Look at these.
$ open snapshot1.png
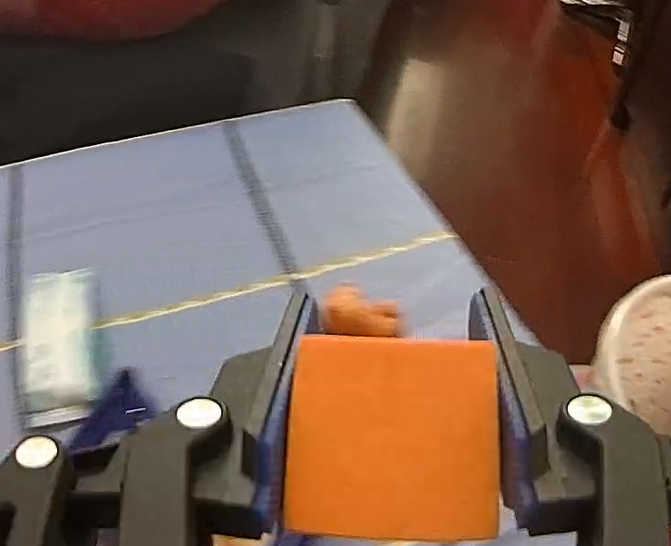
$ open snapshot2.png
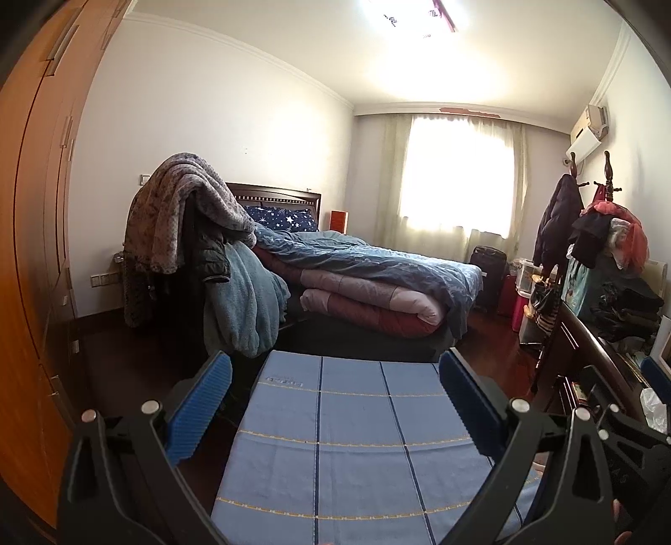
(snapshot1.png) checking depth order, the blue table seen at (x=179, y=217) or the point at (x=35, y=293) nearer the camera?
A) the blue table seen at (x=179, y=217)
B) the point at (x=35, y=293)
B

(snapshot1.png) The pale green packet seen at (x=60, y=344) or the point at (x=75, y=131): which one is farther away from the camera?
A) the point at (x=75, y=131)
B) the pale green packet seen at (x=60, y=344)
A

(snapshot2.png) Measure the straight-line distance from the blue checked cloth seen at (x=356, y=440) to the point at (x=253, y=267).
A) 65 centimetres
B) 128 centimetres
A

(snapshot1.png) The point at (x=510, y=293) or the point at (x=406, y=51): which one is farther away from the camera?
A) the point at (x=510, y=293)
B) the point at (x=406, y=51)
B

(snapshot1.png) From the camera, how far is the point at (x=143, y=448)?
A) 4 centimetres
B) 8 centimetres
B

